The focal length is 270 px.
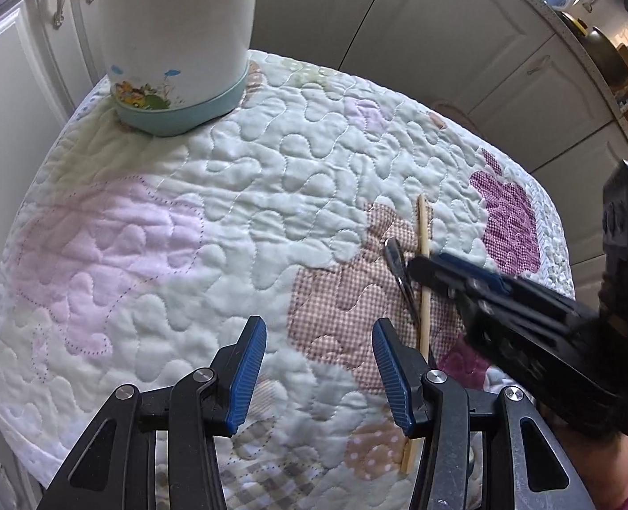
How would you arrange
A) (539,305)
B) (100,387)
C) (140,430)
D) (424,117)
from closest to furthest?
(140,430), (100,387), (539,305), (424,117)

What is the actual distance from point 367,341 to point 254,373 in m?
0.078

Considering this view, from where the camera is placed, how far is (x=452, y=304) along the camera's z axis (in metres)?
0.175

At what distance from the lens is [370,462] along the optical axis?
0.129 metres

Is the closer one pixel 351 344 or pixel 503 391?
pixel 503 391

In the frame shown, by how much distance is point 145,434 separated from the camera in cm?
5.5

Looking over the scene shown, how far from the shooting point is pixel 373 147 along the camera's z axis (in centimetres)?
19.2

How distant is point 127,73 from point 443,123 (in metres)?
0.266

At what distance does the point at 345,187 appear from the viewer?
6.88 inches

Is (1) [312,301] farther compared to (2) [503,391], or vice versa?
(1) [312,301]

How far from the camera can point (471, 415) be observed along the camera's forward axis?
5.9 centimetres

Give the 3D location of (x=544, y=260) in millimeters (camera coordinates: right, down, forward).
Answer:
(268, 5, 234)

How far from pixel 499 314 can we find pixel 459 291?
2.7 cm

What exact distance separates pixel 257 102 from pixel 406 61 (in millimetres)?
699

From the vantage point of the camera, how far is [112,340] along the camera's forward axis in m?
0.111

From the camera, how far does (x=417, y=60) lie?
23.55 inches

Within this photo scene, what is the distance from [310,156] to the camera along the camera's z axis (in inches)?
6.90

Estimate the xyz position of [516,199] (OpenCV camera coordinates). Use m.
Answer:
(0.227, -0.063, 0.242)

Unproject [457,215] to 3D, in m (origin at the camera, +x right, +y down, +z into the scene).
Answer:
(0.118, -0.033, 0.203)

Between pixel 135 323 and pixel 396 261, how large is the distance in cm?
15.9

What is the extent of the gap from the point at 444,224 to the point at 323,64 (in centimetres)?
74.0

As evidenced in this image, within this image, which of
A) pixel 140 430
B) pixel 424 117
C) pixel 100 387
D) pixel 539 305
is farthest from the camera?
pixel 424 117

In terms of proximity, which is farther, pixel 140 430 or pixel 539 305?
pixel 539 305
